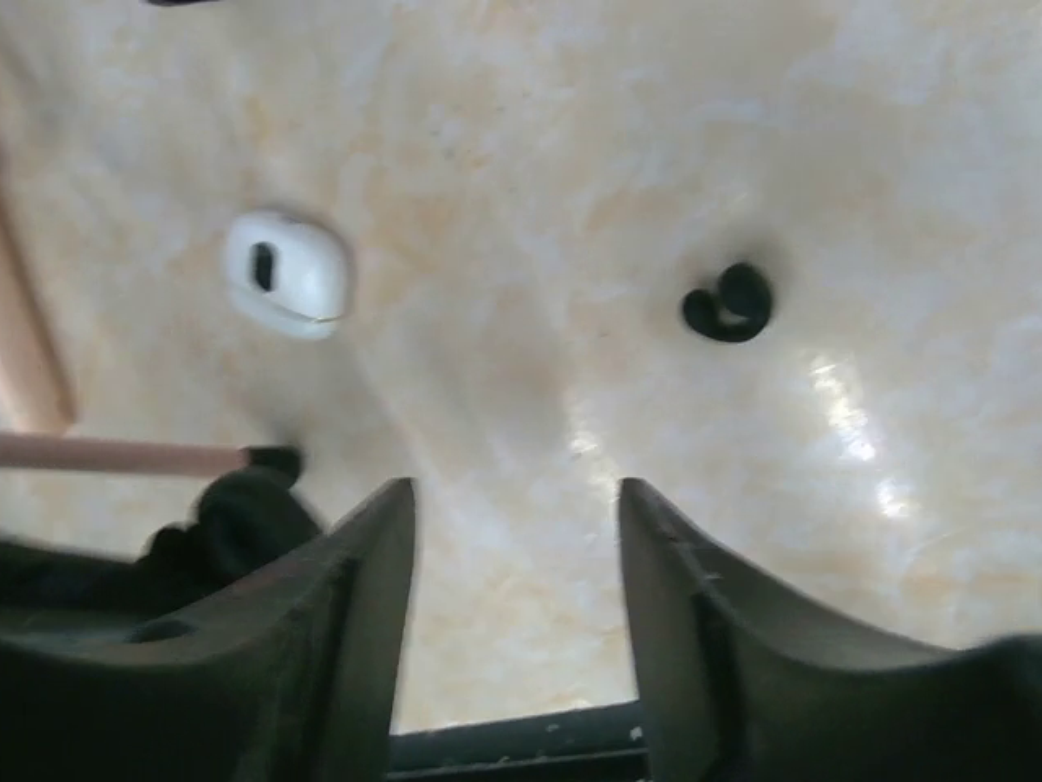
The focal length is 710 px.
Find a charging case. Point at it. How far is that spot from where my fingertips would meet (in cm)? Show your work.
Where the fingertips would meet: at (517, 493), depth ~ 14.9 cm
Charging case: at (284, 256), depth ~ 25.9 cm
Forward = object depth - fingertip depth = 25.9 - 14.9 = 11.0 cm
Right of the fingertips ~ -8.9 cm
Down from the fingertips ~ -7.2 cm
Distance = sqrt(forward**2 + right**2 + down**2) = sqrt(11.0**2 + (-8.9)**2 + (-7.2)**2) = 15.9 cm
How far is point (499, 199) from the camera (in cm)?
23.8
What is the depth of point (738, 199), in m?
0.205
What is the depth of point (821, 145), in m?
0.190
